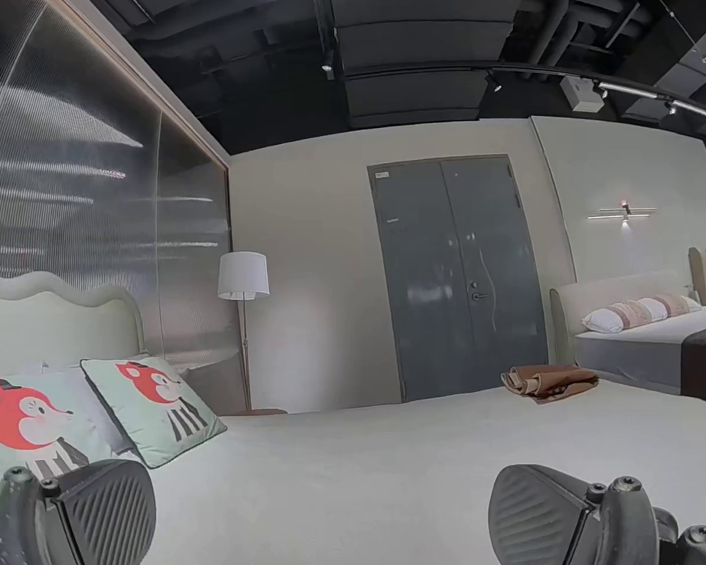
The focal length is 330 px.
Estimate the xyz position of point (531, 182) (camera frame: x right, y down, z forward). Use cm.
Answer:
(180.3, -102.9, 299.8)

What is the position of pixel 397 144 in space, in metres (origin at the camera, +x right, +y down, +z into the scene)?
(0.455, -1.367, 3.122)

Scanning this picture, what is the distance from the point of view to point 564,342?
8.632 feet

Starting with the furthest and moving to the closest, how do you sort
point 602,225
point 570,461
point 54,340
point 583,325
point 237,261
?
point 602,225, point 583,325, point 237,261, point 54,340, point 570,461

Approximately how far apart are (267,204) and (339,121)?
3.704 ft

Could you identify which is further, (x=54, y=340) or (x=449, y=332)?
(x=449, y=332)

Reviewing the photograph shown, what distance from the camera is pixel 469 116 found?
305.2 cm

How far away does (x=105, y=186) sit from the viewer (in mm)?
1355

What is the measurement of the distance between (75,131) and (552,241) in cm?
373.1

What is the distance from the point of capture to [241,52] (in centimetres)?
286.0

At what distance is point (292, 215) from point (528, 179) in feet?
7.751

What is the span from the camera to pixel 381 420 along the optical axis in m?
1.056

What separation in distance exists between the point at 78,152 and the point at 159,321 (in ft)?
3.414

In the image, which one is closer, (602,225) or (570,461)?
(570,461)

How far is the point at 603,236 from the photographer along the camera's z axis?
2.869 meters

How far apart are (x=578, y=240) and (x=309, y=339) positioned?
9.266ft

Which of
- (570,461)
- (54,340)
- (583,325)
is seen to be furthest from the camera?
(583,325)

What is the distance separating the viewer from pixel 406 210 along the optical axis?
302.8 cm

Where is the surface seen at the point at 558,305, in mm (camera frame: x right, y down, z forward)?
(1887, 175, 2703)

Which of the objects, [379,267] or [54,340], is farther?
[379,267]

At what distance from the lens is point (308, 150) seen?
10.395 feet

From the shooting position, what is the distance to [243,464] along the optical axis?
74.3 cm

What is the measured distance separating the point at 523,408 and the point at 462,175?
2622 millimetres
